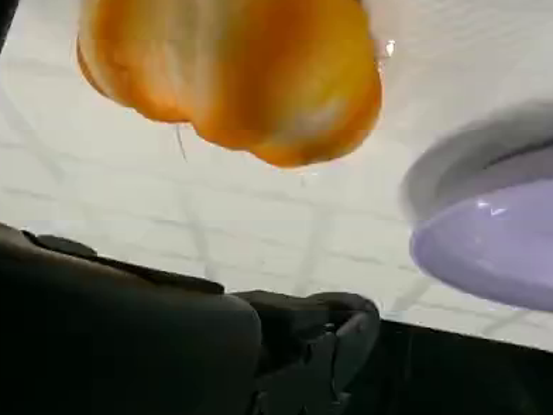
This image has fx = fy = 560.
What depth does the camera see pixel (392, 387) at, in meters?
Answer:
Roughly 0.897 m from the viewpoint.
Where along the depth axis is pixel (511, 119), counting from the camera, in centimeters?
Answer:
21.4 cm or so.
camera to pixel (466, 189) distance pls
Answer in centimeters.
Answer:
The camera is 23.6 cm from pixel (466, 189).
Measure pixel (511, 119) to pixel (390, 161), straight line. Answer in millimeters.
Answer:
Roughly 65 mm.
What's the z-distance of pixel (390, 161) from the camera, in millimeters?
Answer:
Somewhere near 266 mm.
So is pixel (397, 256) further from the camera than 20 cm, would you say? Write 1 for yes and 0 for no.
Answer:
1
